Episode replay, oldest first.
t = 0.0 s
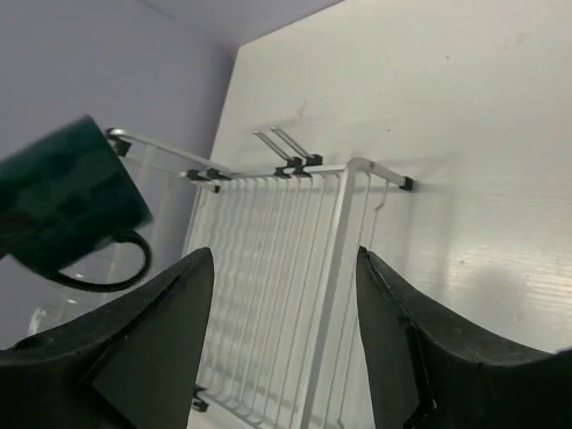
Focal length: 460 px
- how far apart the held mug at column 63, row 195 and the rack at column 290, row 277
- Roughly 15 inches in a straight line.
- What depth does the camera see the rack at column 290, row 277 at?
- Close to 24 inches.
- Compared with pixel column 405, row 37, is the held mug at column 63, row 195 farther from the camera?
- No.
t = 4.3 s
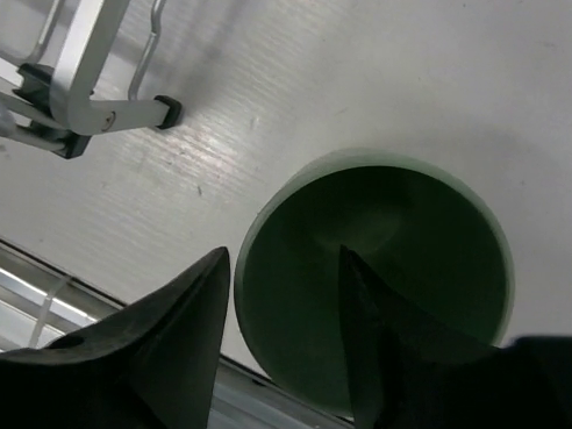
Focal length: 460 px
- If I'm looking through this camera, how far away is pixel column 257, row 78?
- It's about 9 inches away.
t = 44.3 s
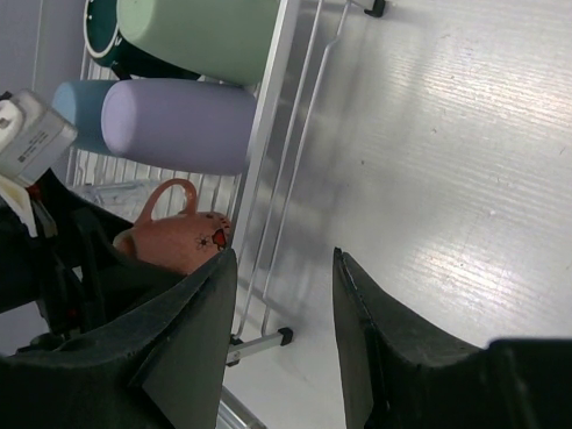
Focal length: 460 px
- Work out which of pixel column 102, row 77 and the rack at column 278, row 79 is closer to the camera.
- The rack at column 278, row 79 is closer to the camera.
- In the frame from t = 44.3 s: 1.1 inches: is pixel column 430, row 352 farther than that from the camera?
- Yes.
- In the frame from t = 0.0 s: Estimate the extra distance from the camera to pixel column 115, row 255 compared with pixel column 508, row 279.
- Approximately 15 inches.
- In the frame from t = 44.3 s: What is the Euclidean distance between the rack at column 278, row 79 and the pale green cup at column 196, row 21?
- The distance is about 3 inches.
